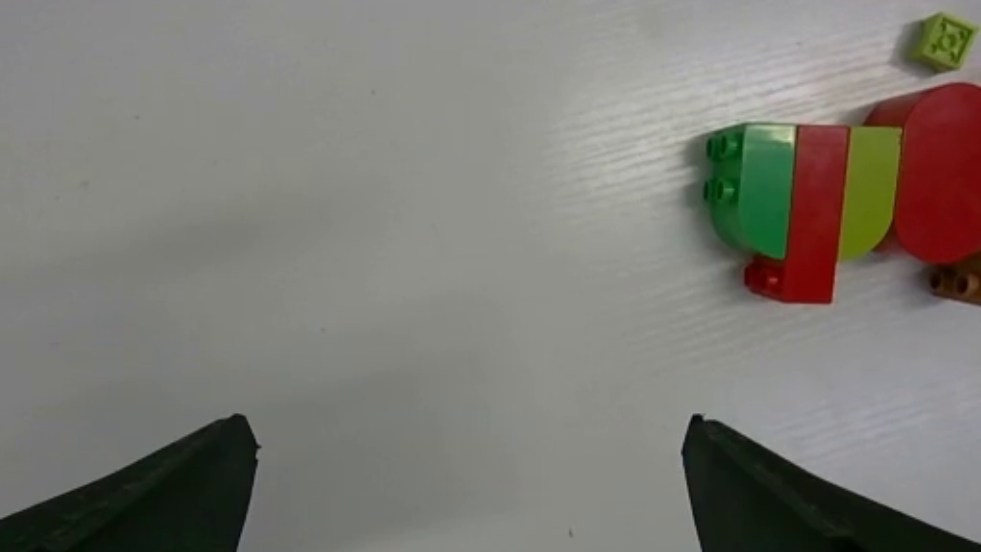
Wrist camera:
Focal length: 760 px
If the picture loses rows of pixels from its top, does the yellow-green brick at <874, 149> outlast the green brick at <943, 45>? yes
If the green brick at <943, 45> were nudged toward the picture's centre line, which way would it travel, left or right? left
